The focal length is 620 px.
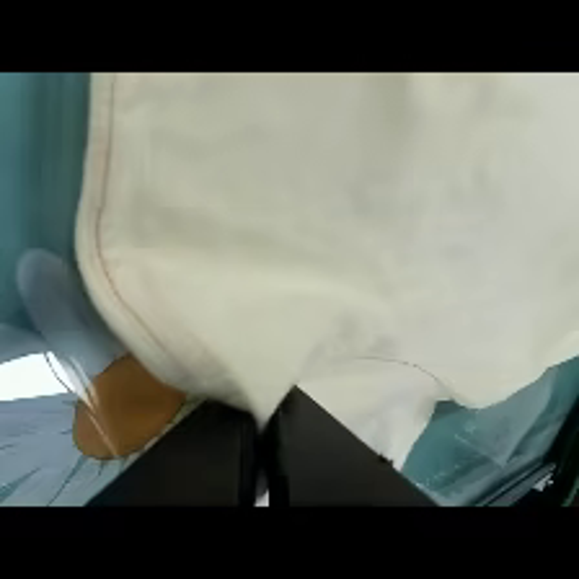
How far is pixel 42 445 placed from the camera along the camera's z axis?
6.37 inches

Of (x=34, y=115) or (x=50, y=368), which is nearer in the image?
(x=34, y=115)

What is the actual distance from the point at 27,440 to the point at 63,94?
86 millimetres

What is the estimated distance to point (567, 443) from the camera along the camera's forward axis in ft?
2.375

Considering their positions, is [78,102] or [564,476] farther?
[564,476]

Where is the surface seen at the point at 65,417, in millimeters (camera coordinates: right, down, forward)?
(-53, 31, 163)

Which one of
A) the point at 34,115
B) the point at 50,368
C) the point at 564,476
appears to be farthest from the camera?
the point at 564,476

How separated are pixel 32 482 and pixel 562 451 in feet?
2.317

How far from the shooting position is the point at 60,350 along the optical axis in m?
0.152

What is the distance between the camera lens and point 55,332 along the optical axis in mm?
149

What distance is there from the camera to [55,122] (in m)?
0.126

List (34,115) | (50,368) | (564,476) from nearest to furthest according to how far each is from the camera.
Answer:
(34,115)
(50,368)
(564,476)

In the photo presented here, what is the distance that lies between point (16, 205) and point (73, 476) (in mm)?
83

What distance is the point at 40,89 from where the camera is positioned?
0.398ft

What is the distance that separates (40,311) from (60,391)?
2.5 centimetres

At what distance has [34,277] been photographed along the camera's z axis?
13.9 cm

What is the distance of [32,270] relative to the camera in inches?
5.42

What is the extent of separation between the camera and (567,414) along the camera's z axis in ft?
2.191

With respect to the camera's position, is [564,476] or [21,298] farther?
[564,476]

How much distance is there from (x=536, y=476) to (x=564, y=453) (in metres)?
0.085

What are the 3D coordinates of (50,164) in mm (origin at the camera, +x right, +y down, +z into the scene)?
(-46, -28, 129)

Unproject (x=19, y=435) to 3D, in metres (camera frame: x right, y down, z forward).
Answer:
(-0.063, 0.034, 0.155)
